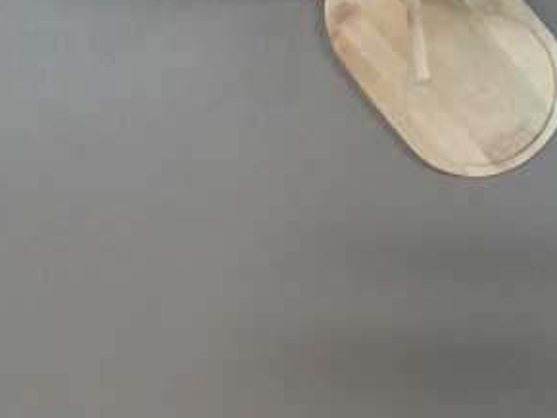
distance camera the spot at pixel column 375, row 77
(in inches) Roughly is fine.
24 in
please estimate depth for the spot at pixel column 50, row 83
(in inches) Roughly is fine.
24 in
I'd like the distance from the camera to the spot at pixel column 315, row 415. (in inches) Roughly is fine.
25 in
How far is the spot at pixel column 446, row 242 from me, looking through this camera? (in inches) Roughly is fine.
25 in
I want to know how far the spot at pixel column 50, row 83 is from the spot at pixel column 37, row 282. (in inches) Roughly is fine.
7 in
